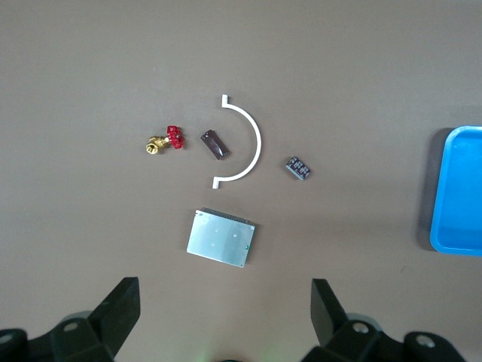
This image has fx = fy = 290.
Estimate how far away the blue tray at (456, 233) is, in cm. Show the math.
True span: about 25.5 cm
Edge pixels: (456, 128), (456, 253)
Span in the image = 253 - 128 = 125 px
Depth = focal length * true span / span in the image = 290 * 25.5 / 125 = 59.2 cm
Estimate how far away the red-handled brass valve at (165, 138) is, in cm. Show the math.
True span: about 7.2 cm
Edge pixels: (148, 142), (181, 135)
Span in the image = sqrt((181 - 148)^2 + (142 - 135)^2) = 34 px
Depth = focal length * true span / span in the image = 290 * 7.2 / 34 = 61.4 cm
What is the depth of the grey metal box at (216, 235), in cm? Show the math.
True span: about 12.9 cm
Edge pixels: (192, 229), (250, 245)
Span in the image = sqrt((250 - 192)^2 + (245 - 229)^2) = 60 px
Depth = focal length * true span / span in the image = 290 * 12.9 / 60 = 62.4 cm
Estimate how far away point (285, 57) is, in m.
0.60
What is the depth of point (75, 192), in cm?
67.6
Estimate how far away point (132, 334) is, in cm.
71.9
